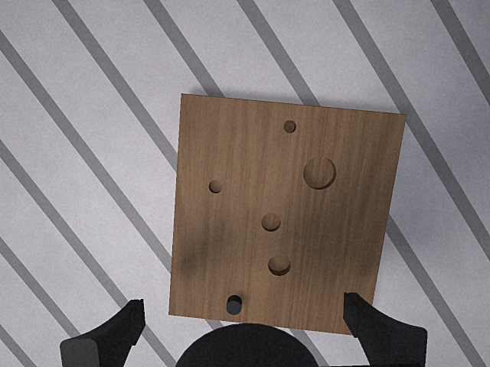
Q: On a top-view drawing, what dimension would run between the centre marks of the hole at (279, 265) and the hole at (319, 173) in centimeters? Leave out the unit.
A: 6.4
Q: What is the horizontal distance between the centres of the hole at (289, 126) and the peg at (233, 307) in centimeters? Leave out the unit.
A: 11.9
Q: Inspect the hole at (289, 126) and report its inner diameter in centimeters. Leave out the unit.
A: 0.8
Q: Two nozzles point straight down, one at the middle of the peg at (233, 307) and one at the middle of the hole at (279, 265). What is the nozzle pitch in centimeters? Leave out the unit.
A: 3.9
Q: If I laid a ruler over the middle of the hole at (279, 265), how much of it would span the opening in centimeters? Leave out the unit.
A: 1.5
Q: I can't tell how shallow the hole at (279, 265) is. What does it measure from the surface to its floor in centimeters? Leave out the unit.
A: 0.7
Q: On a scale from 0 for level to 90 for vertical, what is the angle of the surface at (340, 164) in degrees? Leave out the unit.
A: 1
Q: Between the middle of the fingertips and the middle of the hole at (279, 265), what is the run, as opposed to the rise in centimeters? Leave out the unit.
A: 2.4
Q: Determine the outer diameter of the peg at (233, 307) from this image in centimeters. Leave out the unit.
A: 1.0
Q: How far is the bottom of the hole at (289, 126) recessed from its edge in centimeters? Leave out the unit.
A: 1.1
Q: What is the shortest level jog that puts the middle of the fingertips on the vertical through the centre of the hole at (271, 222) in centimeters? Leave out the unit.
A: 4.2
